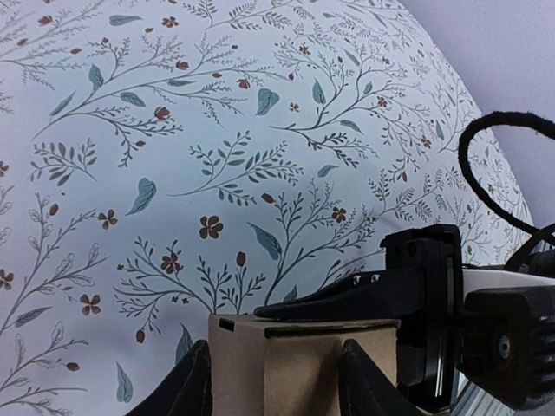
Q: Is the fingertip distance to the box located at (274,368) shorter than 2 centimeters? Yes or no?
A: yes
